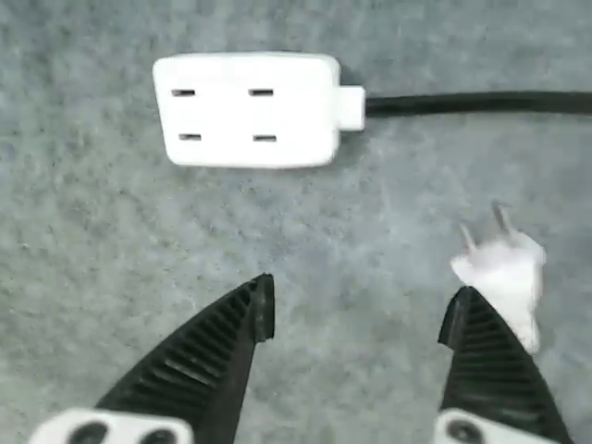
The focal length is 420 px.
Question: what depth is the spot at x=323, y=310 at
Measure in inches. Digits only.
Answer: 6.7

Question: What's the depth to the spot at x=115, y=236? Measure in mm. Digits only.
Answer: 166

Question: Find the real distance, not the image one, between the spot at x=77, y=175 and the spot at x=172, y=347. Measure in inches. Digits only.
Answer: 3.6

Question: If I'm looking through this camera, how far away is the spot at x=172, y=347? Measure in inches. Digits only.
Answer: 3.8

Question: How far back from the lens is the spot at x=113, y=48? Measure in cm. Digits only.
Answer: 13.1

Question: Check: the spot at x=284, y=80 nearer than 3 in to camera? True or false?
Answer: False.

